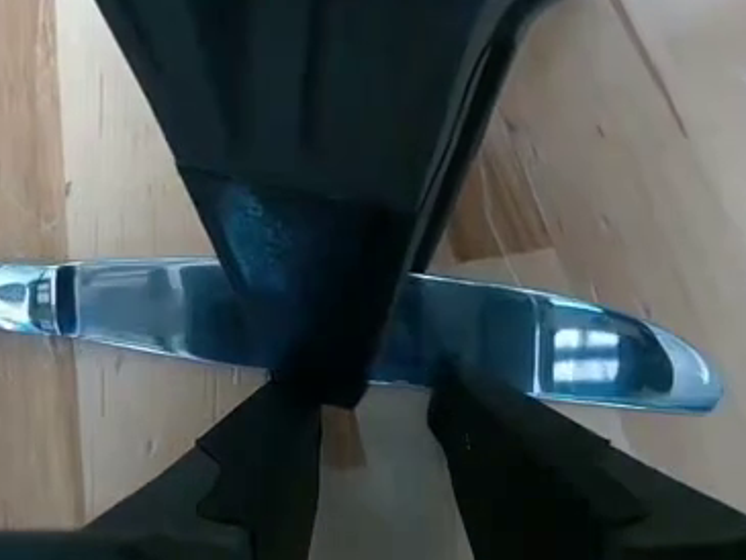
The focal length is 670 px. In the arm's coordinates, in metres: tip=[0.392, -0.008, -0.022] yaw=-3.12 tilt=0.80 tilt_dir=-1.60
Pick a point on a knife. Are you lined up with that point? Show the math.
Knife: pixel (493, 344)
Going straight down, the gripper lands at: (392, 394)
Gap right in the picture: about 0.016 m
Gap up in the picture: about 0.007 m
Picture right, in the arm's axes = (cos(yaw), sin(yaw)) = (cos(-3.12), sin(-3.12)) = (-1.000, -0.022)
Picture up, in the arm's axes = (-sin(yaw), cos(yaw)) = (0.022, -1.000)
Move = gap right * picture right + gap up * picture up = 0.016 * (-1.000, -0.022) + 0.007 * (0.022, -1.000) = (-0.016, -0.007) m
Target = tip + move = (0.392, -0.008) + (-0.016, -0.007) = (0.376, -0.015) m
Distance to move = sqrt((-0.016)^2 + (-0.007)^2) = 0.017 m
Lined up (within 0.02 m)? 0.017 < 0.02, so yes
